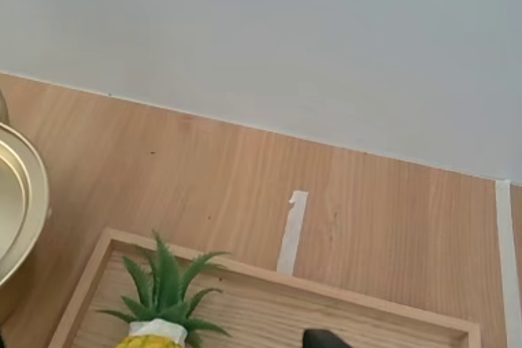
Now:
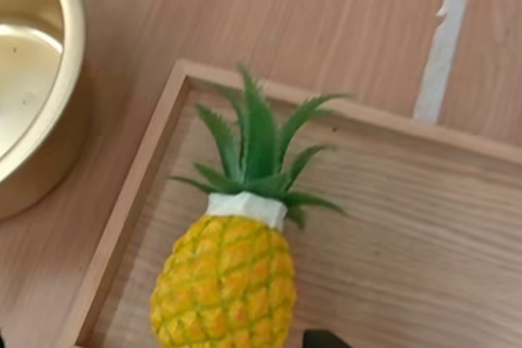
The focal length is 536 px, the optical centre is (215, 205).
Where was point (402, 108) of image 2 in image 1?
[268, 265]
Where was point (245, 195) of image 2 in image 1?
[158, 320]
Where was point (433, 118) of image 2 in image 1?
[290, 271]
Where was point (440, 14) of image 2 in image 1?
[291, 202]
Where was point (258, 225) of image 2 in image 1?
[167, 341]
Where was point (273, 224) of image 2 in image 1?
[177, 341]
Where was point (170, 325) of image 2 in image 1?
out of view
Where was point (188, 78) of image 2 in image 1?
[112, 241]
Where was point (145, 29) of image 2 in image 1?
[79, 205]
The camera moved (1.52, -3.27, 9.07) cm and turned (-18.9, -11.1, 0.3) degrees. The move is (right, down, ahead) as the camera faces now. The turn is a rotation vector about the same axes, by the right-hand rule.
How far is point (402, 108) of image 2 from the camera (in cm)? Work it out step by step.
In image 1: (268, 265)
Lens distortion: small
Without the rotation = (268, 265) rotated by (18.9, 11.1, -0.3) degrees = (379, 84)
Shift in y = 84 - 108 = -24 px
Pixels from centre = 84 - 205 = -121 px
Depth = (focal length * move down - pixels from centre * move ahead) / shift = (536 * (-3.27) - (-121) * 9.07) / (-24) = (-1752.72 - (-1097.47)) / (-24) = -655.25 / (-24) = 27.3 cm
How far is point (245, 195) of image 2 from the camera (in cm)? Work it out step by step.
In image 1: (158, 320)
Lens distortion: small
Without the rotation = (158, 320) rotated by (18.9, 11.1, -0.3) degrees = (263, 141)
Shift in y = 141 - 195 = -54 px
Pixels from centre = 141 - 205 = -64 px
Depth = (focal length * move down - pixels from centre * move ahead) / shift = (536 * (-3.27) - (-64) * 9.07) / (-54) = (-1752.72 - (-580.48)) / (-54) = -1172.24 / (-54) = 21.7 cm
